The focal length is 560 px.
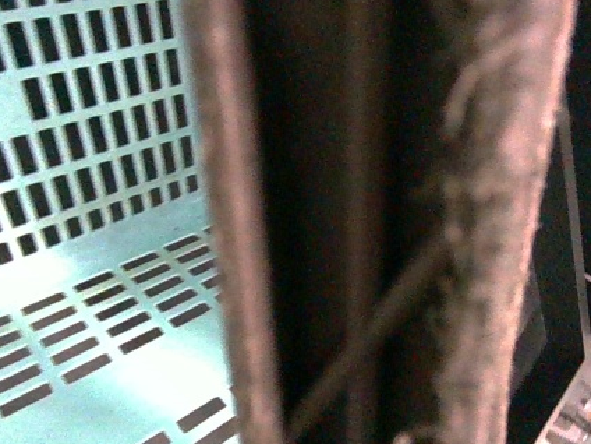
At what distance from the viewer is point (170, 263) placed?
1.098 feet

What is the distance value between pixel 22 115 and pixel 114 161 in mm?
53

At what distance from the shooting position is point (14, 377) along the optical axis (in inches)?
10.57

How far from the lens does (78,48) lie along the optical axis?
295 mm

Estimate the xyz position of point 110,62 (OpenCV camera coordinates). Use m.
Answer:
(-0.099, -0.086, 0.306)

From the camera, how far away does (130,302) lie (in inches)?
12.14

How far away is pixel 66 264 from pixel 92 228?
0.025 metres

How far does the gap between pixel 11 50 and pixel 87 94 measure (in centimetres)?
4.1

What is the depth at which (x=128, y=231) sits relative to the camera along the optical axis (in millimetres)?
337

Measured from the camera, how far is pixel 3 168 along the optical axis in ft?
0.951

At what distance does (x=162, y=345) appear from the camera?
27.9cm

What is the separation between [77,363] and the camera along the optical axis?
0.273 meters

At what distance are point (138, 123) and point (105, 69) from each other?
3.4 centimetres

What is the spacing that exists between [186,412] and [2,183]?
6.03 inches

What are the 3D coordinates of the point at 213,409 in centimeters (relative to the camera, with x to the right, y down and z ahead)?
(-3.7, 8.5, 24.9)

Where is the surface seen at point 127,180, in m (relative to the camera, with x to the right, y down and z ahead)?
(-0.098, -0.024, 0.330)

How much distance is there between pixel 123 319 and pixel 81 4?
16.2 centimetres

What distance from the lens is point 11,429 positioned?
0.242m
